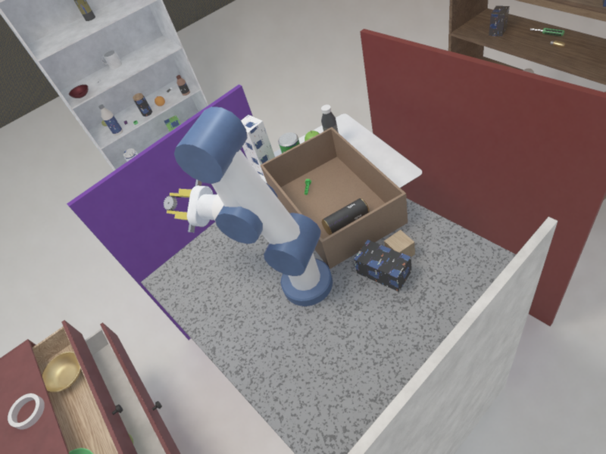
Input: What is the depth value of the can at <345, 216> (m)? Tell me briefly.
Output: Somewhere near 1.28 m.
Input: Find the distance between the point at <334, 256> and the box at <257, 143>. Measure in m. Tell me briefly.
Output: Estimated: 0.47 m.
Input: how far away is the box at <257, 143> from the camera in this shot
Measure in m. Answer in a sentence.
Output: I'd say 1.44 m.
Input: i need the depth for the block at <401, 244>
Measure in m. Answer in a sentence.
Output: I'd estimate 1.17 m.
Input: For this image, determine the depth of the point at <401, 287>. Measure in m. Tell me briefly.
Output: Close to 1.15 m.
